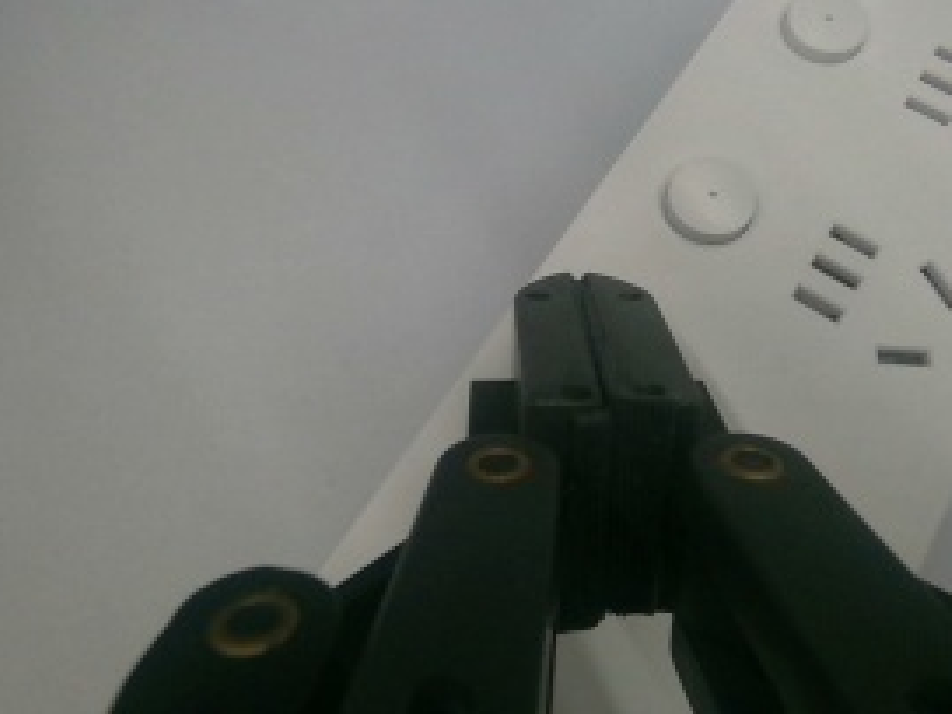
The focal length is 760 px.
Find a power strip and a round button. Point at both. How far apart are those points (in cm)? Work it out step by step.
Power strip: pixel (841, 197), depth: about 12.2 cm
Round button: pixel (824, 22), depth: about 13.3 cm
Gap in the image plane: about 3.2 cm
Depth gap = 13.3 - 12.2 = 1.1 cm
Total distance = sqrt(gap in the image plane^2 + depth gap^2) = sqrt(3.2^2 + 1.1^2) = 3.4 cm
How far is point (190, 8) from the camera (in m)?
0.180
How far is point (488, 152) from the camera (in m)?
0.164
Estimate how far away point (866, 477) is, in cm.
10.6
